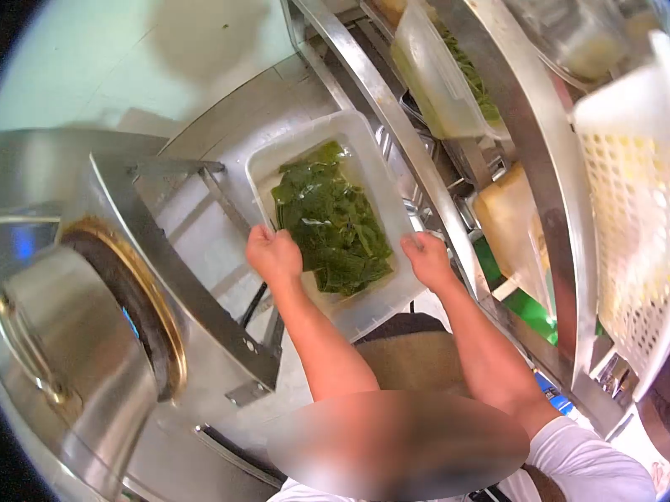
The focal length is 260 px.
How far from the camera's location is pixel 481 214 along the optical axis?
42.4cm

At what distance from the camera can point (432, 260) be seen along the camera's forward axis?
1.314 ft

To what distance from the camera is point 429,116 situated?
0.366 meters

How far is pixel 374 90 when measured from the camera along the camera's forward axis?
1.227 feet

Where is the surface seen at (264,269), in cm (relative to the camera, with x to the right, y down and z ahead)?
(-10.1, 2.6, 35.9)

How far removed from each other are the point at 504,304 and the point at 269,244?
0.503m

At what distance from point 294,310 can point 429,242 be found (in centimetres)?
24.3

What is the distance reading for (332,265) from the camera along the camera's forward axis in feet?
1.882

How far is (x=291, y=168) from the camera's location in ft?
1.671

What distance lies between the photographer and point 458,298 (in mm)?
359

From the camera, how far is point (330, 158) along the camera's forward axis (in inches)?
20.03

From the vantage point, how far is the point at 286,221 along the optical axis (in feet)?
1.783

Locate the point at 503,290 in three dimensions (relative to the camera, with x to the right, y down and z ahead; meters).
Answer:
(0.370, 0.091, 0.477)

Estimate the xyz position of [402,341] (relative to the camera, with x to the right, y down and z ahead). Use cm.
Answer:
(14.2, 19.7, 51.9)
